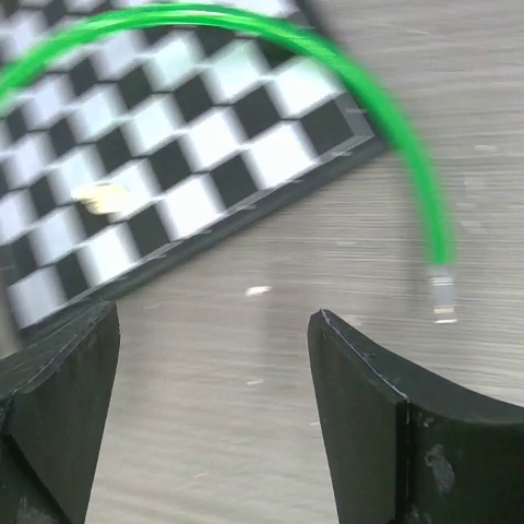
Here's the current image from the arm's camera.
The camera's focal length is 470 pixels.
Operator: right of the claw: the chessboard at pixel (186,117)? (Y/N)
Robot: N
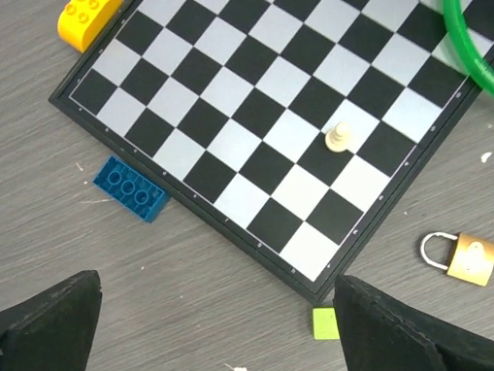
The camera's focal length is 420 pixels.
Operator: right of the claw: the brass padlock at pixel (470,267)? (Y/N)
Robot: Y
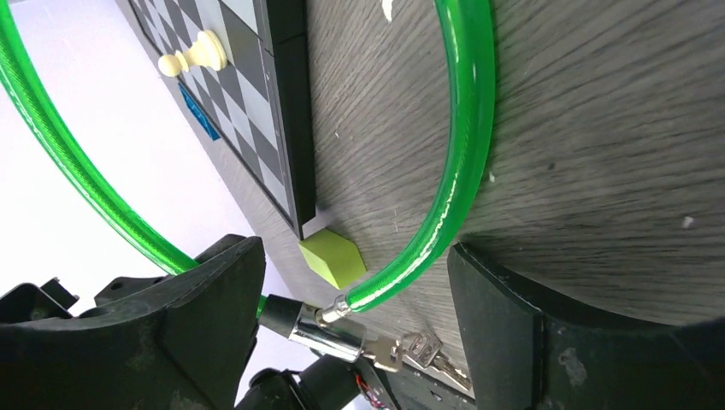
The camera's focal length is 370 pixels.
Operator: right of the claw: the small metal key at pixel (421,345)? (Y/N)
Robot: Y
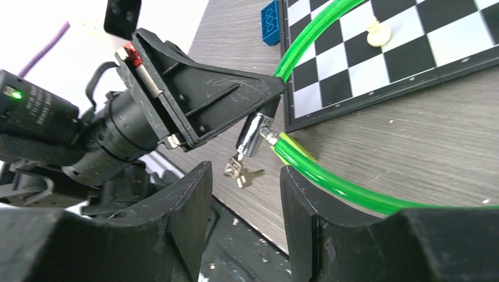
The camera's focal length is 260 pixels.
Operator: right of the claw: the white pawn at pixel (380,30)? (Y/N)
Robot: Y
